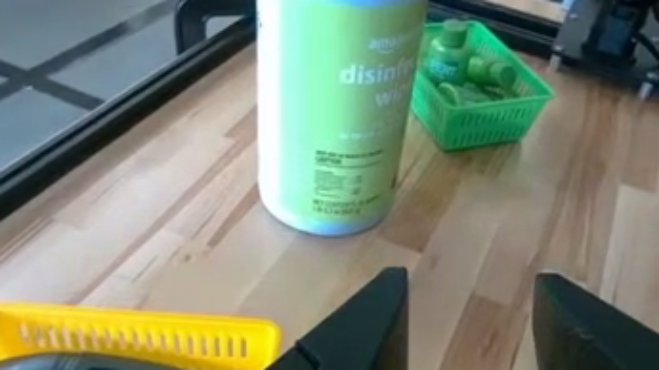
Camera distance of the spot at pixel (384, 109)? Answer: 15.9 inches
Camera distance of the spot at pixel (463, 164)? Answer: 21.7 inches
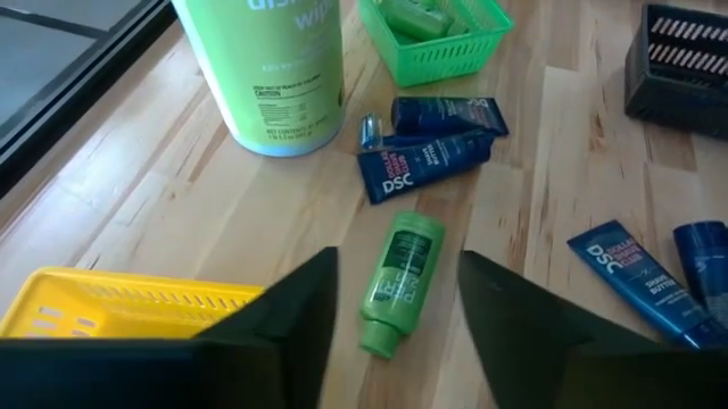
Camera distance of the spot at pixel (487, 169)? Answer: 12.5 inches
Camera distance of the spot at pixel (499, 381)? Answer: 3.2 inches
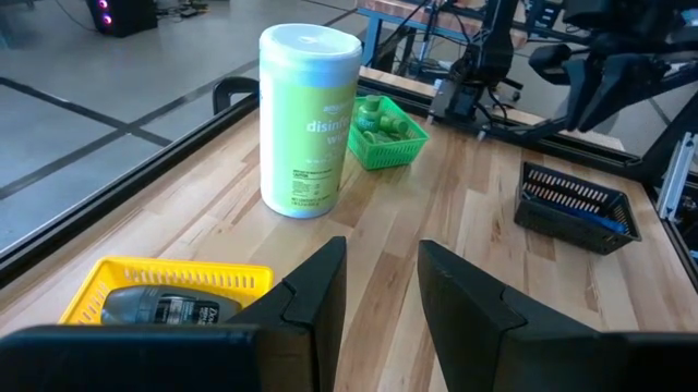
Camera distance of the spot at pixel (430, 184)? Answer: 22.4 inches
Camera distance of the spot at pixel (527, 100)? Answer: 122.0 inches
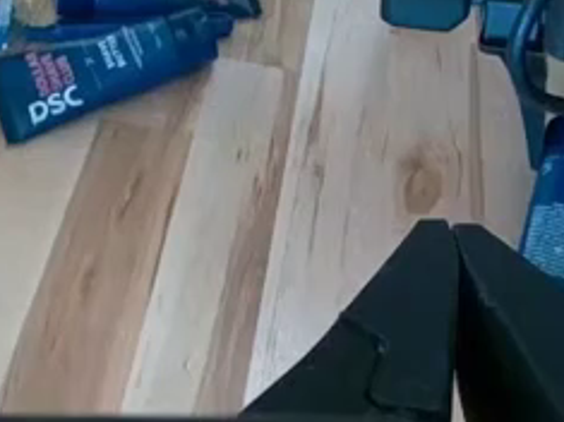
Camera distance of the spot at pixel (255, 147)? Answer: 14.5 inches
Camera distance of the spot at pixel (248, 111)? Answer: 14.9 inches
